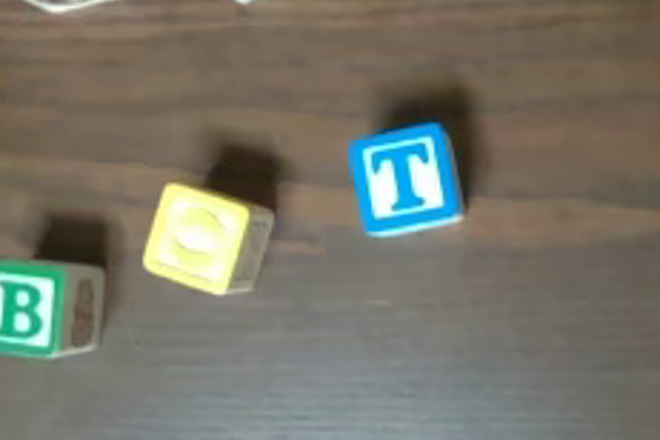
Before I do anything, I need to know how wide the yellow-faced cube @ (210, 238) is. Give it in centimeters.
4 cm.

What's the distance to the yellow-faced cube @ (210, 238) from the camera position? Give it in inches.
12 in.

